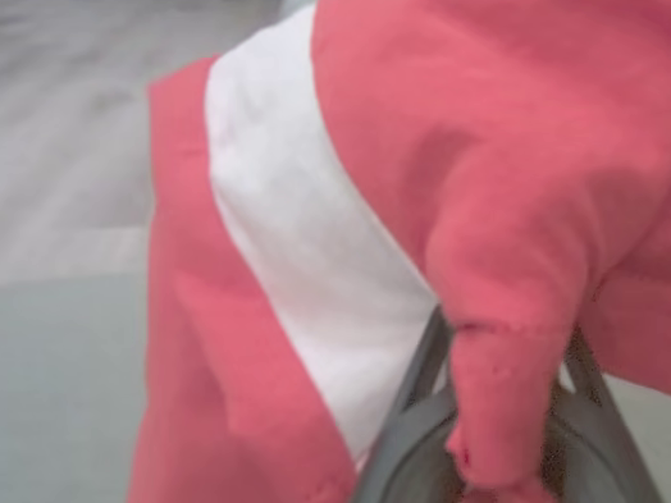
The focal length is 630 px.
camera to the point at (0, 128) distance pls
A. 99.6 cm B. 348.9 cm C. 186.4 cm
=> C
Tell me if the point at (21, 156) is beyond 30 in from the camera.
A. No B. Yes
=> B
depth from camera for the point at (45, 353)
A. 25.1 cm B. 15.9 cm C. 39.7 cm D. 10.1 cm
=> C
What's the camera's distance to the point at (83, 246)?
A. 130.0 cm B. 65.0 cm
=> A
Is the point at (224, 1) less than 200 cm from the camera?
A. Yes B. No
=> B
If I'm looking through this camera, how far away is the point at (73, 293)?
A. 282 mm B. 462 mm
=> B
